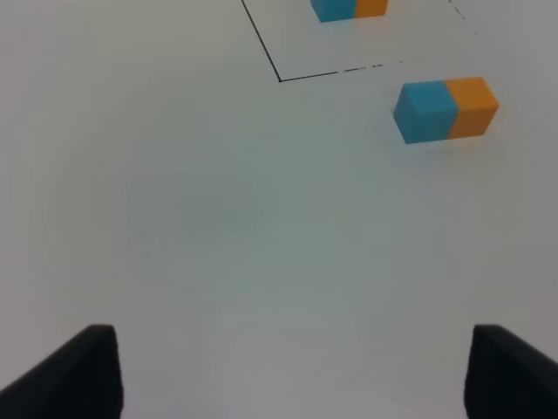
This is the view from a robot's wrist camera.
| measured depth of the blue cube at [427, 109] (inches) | 17 |
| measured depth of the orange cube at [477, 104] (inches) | 18 |
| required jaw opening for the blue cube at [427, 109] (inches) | 2 |
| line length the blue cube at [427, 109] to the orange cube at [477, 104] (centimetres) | 4 |
